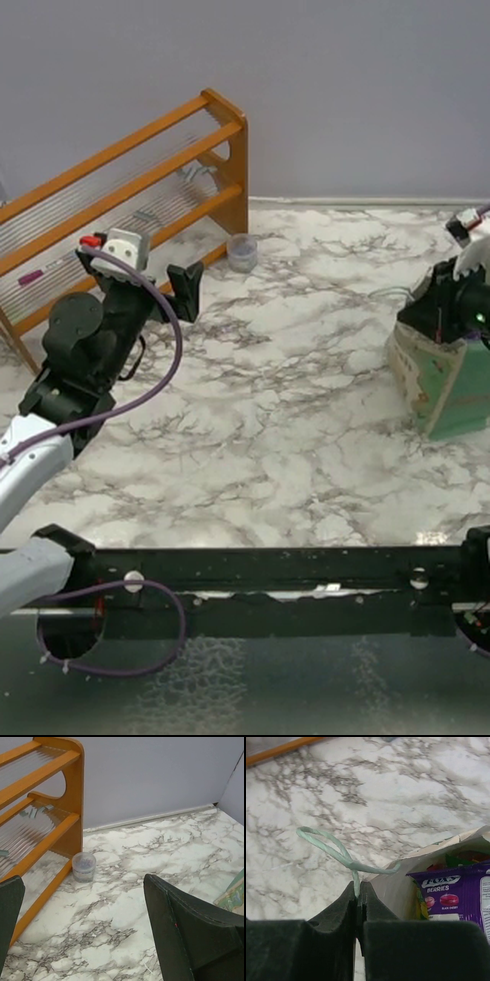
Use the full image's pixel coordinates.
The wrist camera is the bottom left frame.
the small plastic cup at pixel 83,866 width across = 6cm
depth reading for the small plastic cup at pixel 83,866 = 51cm
